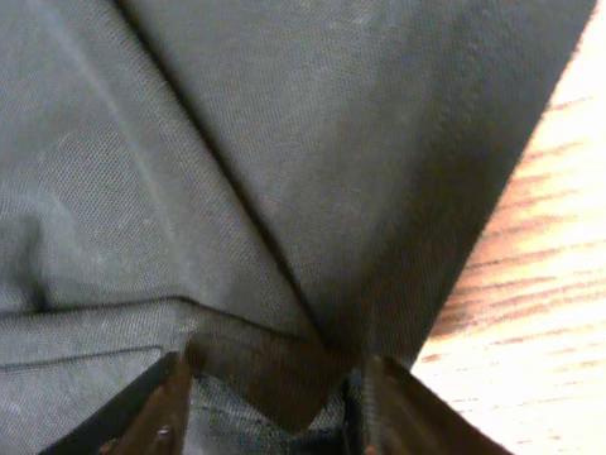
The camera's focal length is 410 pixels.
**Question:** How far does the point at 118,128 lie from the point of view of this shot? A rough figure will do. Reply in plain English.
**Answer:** Looking through the camera, the point at 118,128 is about 0.11 m away.

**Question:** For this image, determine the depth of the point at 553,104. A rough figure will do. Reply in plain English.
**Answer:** The z-distance from the camera to the point at 553,104 is 0.09 m.

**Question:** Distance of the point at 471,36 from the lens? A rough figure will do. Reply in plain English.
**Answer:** The point at 471,36 appears at a camera distance of 0.09 m.

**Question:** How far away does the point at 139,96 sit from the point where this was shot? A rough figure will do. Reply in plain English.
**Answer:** By my estimate, the point at 139,96 is 0.10 m from the camera.

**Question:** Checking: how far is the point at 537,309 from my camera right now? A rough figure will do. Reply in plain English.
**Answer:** The z-distance from the camera to the point at 537,309 is 0.10 m.

